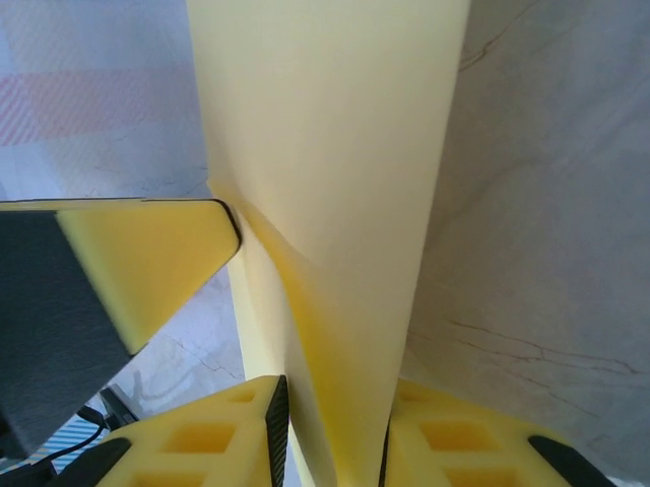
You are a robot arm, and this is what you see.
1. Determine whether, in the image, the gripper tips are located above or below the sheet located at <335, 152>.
In the image, the gripper tips are below the sheet located at <335, 152>.
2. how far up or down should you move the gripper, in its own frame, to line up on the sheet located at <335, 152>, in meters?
It's 0.055 m up.
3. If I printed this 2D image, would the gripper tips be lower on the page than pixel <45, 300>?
Yes.
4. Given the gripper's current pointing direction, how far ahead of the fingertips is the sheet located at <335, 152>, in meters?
Something like 0.009 m.
